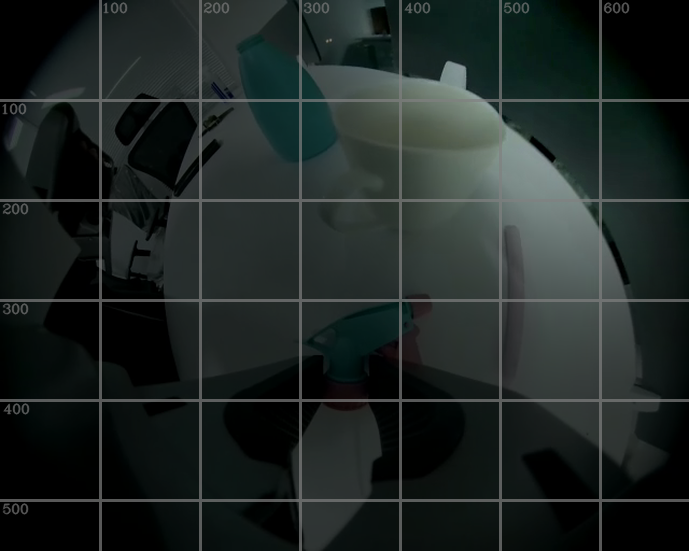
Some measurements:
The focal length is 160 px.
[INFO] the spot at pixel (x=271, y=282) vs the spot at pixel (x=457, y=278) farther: the spot at pixel (x=271, y=282)
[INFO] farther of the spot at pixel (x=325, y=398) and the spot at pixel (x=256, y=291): the spot at pixel (x=256, y=291)
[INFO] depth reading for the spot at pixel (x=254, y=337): 0.132 m
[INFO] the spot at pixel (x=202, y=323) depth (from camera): 0.151 m
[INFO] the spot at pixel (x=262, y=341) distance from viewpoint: 0.129 m
